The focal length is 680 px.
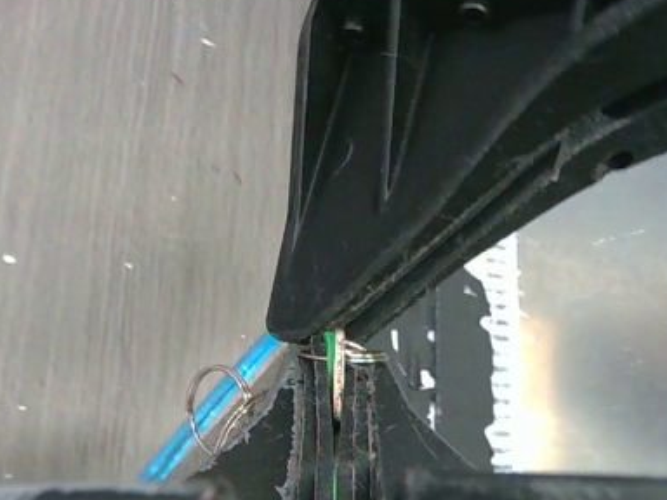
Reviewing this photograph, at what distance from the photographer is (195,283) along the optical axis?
0.406 meters

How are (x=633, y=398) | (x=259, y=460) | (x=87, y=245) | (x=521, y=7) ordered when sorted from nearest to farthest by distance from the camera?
(x=259, y=460) < (x=521, y=7) < (x=87, y=245) < (x=633, y=398)

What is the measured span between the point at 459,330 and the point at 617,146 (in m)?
0.329

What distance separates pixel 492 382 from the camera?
457 millimetres

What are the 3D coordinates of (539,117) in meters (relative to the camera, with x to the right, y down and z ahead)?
(0.038, -0.025, 0.127)

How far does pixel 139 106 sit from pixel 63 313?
0.442ft

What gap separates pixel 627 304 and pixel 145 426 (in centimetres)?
36.6

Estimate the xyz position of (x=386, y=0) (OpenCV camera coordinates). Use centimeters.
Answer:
(1.1, -5.3, 14.7)

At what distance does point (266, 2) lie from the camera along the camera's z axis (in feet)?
1.564

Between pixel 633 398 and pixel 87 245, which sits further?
pixel 633 398

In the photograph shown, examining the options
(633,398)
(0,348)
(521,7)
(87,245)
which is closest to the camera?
(521,7)

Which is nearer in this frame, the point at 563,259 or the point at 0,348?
the point at 0,348

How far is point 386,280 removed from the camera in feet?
0.466

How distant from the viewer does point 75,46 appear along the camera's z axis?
419 mm

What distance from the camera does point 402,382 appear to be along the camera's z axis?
434 mm

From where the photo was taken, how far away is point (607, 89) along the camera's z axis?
12.6cm

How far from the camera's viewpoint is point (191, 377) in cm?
39.1

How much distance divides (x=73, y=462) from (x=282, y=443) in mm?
307

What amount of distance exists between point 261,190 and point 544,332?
0.225 m

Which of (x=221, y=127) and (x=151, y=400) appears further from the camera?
(x=221, y=127)

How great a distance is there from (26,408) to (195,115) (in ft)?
0.653

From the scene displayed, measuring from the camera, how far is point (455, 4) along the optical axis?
141 mm

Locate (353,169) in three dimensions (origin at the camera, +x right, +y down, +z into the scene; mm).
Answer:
(4, -17, 150)
